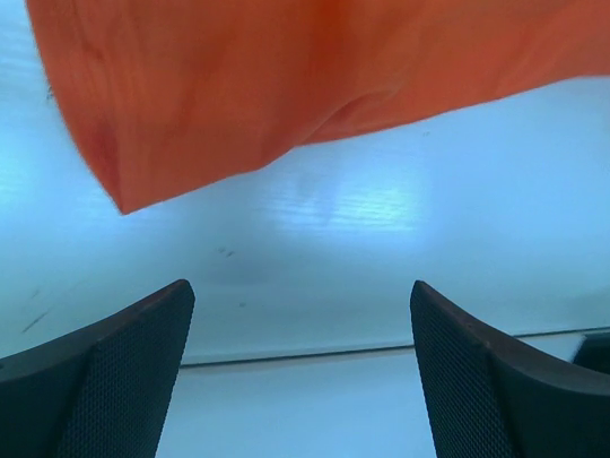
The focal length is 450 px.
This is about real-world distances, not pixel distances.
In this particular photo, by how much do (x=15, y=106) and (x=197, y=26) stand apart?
87mm

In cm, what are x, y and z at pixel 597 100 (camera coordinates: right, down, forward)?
(19.9, -8.8, 29.5)

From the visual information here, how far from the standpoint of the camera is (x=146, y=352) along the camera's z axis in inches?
4.30

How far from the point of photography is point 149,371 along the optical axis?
112mm

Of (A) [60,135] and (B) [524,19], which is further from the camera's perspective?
(B) [524,19]

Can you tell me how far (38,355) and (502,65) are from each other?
262 millimetres

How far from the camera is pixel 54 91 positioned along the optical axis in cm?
19.2

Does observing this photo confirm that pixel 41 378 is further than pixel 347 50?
No

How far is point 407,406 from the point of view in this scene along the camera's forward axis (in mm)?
367

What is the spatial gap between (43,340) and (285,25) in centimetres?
21.1

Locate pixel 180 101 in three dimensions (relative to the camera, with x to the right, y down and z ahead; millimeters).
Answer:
(-57, -58, 204)

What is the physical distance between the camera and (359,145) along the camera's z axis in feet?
0.84

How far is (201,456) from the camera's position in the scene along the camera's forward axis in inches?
12.49

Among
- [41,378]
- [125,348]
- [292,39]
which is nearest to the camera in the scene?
[41,378]

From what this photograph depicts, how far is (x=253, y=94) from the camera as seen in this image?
0.21 metres

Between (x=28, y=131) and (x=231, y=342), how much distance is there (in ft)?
0.54

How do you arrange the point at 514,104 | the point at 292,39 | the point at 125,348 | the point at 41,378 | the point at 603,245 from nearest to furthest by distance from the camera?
the point at 41,378
the point at 125,348
the point at 292,39
the point at 514,104
the point at 603,245

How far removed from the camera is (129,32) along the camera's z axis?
0.620ft

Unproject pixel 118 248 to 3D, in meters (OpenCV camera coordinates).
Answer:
(-0.099, 0.010, 0.237)

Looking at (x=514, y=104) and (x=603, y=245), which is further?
(x=603, y=245)

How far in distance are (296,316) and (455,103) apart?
166 mm

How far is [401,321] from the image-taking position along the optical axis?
0.33 m

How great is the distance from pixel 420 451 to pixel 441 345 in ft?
1.16
